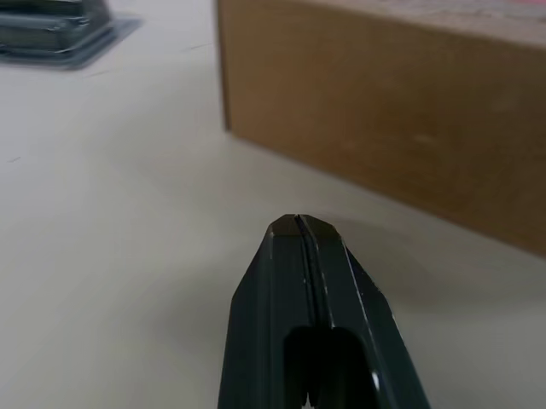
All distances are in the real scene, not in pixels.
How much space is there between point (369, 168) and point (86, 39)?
21.1 cm

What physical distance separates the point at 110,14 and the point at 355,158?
224mm

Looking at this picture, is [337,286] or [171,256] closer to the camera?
[337,286]

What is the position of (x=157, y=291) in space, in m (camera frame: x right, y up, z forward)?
(-0.031, -0.023, 0.090)

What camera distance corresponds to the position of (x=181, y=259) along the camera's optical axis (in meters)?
0.098

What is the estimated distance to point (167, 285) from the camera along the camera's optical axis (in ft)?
0.300

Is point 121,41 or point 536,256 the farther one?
point 121,41

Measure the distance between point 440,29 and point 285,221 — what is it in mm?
60

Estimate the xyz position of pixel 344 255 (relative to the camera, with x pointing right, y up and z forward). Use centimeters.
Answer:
(1.5, -1.0, 6.9)

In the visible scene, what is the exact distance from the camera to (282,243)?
72 mm

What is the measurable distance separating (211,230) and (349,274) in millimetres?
53

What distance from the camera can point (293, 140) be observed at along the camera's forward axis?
5.00 inches

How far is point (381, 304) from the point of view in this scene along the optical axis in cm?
6.2

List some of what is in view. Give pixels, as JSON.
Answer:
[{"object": "box wall", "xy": [385, 112]}]

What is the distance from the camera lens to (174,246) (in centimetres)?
10.2

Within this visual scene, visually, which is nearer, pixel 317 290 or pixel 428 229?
pixel 317 290

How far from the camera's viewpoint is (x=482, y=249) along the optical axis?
10.2 cm

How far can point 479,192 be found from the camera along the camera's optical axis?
10.1 cm
